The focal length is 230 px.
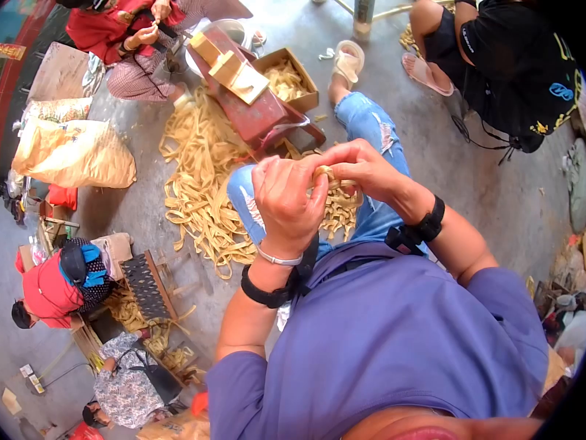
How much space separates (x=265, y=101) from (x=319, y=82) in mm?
519

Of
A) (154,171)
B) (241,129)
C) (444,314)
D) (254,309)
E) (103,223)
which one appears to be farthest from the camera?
(103,223)

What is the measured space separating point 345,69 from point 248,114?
47.0 cm

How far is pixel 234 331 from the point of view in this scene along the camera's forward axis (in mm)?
304

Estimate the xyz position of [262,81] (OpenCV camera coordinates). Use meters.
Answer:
(-0.064, -0.321, 0.447)

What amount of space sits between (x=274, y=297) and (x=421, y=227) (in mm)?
229

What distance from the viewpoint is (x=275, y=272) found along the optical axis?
276 millimetres

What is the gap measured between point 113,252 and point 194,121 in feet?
2.699

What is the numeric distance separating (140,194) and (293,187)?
127.1 centimetres

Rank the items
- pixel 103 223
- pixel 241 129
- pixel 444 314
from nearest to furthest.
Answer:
pixel 444 314
pixel 241 129
pixel 103 223

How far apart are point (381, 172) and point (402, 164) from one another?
216mm

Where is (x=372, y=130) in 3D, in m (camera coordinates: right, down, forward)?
(0.169, -0.183, 0.420)

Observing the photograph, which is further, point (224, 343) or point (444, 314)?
point (224, 343)

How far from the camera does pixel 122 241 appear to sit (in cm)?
103.0

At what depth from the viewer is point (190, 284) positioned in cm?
112.7

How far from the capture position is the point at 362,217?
0.518 meters

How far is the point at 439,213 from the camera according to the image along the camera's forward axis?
27.4cm

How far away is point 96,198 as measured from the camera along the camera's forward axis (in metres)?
1.240

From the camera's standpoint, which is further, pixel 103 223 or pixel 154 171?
pixel 103 223

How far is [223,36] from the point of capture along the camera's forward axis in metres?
0.441

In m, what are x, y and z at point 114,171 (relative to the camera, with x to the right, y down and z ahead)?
(-1.016, -0.279, 0.972)

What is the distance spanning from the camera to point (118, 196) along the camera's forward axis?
116.3cm

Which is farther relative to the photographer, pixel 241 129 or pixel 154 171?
pixel 154 171
